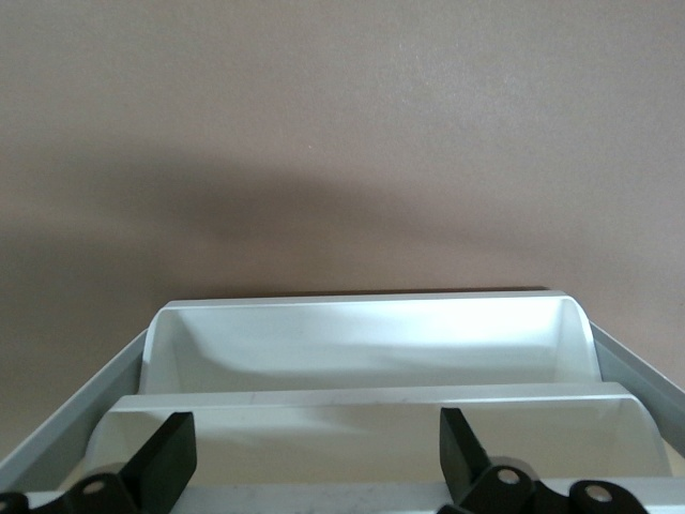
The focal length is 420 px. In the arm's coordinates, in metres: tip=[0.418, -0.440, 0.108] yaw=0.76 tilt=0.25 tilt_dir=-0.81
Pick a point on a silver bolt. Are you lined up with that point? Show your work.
Silver bolt: at (595, 492)
Where the gripper would land: (319, 418)
Gap right in the image: about 0.068 m
Gap up in the image: about 0.031 m, after correcting for the viewing angle (in raw pixels, the point is below the landing spot)
Image right, in the arm's axes = (cos(yaw), sin(yaw)) = (cos(0.76), sin(0.76)) = (0.725, 0.689)
Image up, in the arm's axes = (-sin(yaw), cos(yaw)) = (-0.689, 0.725)
Move = gap right * image right + gap up * image up = 0.068 * (0.725, 0.689) + 0.031 * (-0.689, 0.725) = (0.028, 0.069) m
Goal = tip + move = (0.418, -0.440) + (0.028, 0.069) = (0.446, -0.371) m
Distance to move = sqrt(0.028^2 + 0.069^2) = 0.074 m
Lined up (within 0.02 m)? 0.074 >= 0.02, so no
